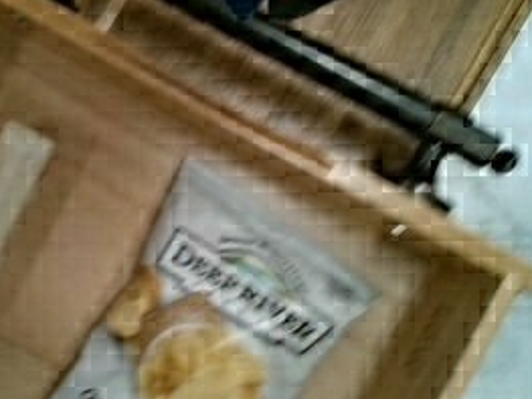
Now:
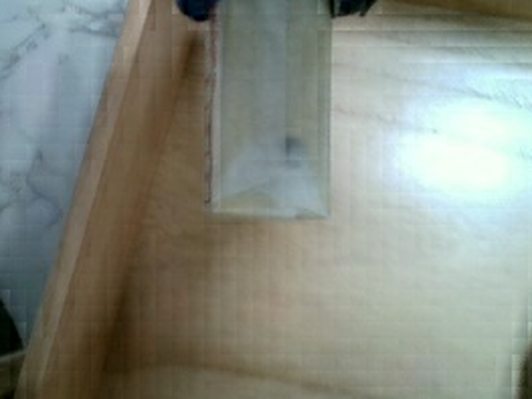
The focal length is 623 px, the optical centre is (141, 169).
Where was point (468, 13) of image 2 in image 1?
[132, 92]
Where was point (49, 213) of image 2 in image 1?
out of view
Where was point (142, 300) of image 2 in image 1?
out of view
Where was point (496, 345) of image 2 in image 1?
[76, 317]
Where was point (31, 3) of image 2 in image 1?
out of view
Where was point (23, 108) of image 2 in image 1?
out of view
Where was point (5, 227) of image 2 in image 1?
out of view
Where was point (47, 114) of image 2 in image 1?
out of view
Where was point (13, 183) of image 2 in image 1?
out of view
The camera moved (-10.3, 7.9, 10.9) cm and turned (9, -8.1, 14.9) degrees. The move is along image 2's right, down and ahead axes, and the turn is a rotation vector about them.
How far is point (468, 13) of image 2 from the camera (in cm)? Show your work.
Match in image 1: (132, 92)
Lens distortion: small
With the camera's turn undone = (132, 92) rotated by (-9, 8.1, -14.9) degrees = (213, 183)
Parallax in x = 213 - 468 = -255 px
Pixels from centre = 213 - 141 = 72 px
Depth = (focal length × move right - pixels from centre × move ahead) / parallax = (623 × (-10.3) - 72 × 10.9) / (-255) = (-6416.9 - 784.8) / (-255) = -7201.7 / (-255) = 28.2 cm
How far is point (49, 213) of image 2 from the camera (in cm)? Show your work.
Match in image 1: out of view, so can't triangulate
Depth by eye ≈ 34.2 cm
